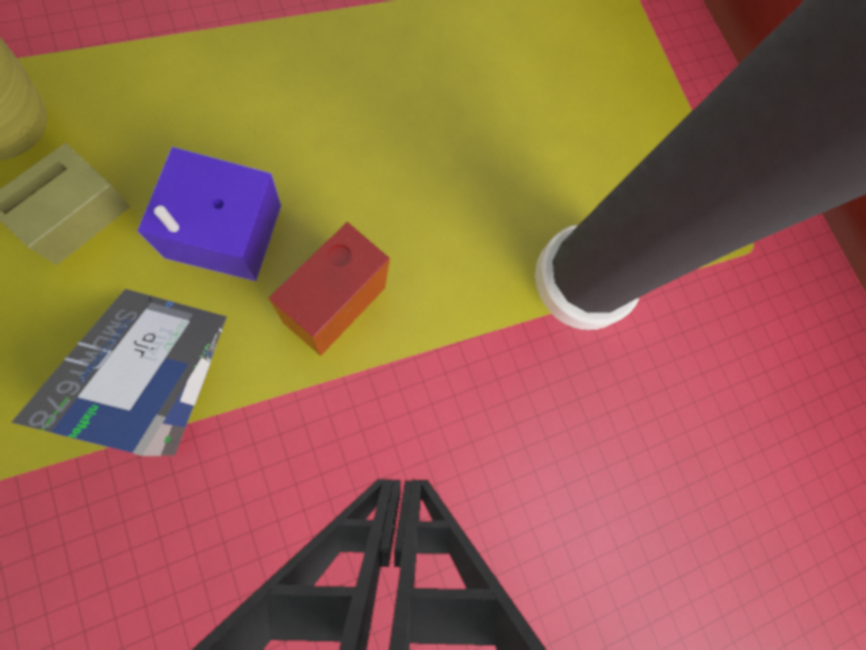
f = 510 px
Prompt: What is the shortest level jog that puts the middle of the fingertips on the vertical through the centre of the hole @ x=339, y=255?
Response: Roughly 14.4 cm.

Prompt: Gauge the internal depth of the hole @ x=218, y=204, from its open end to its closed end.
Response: Roughly 0.6 cm.

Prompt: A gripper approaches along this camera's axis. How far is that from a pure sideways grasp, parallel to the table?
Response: Roughly 74 degrees.

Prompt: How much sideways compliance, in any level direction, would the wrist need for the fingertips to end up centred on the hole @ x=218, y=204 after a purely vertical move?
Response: Roughly 21.7 cm.

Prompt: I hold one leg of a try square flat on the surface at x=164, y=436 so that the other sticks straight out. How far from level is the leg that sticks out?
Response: Roughly 0 degrees.

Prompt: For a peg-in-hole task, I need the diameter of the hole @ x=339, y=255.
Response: Roughly 1.7 cm.

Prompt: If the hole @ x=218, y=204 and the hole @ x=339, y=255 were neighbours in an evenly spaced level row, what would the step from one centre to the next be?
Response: Roughly 9.7 cm.

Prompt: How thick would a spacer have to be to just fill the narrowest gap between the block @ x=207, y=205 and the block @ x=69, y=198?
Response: Roughly 3.9 cm.

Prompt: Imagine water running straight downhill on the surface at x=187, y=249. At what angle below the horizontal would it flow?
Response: Roughly 89 degrees.

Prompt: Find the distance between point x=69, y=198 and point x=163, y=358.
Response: Roughly 13.6 cm.

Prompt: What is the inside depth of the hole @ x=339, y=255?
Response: Roughly 0.4 cm.

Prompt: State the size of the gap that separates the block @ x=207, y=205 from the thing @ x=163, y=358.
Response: Roughly 3.2 cm.

